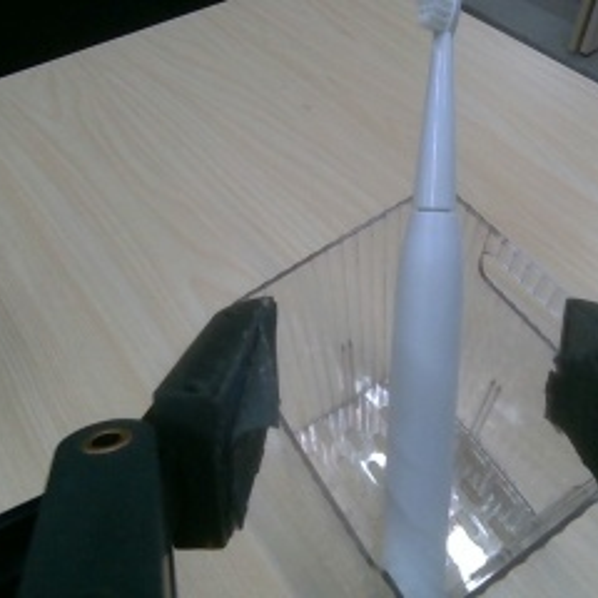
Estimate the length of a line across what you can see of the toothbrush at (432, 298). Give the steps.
True size ≈ 2.2 cm
Edges: (397, 296), (461, 300)
Size in pixels = √((461 − 397)² + (300 − 296)²) = 64 px
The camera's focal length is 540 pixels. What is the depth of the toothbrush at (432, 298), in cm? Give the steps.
Depth = focal length × true size ÷ size in pixels = 540 × 2.2 ÷ 64 = 18.6 cm
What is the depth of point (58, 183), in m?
0.361
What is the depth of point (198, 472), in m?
0.069
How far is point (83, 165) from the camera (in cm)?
37.2
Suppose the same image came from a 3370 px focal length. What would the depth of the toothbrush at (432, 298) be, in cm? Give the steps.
Depth = focal length × true size ÷ size in pixels = 3370 × 2.2 ÷ 64 = 115.8 cm
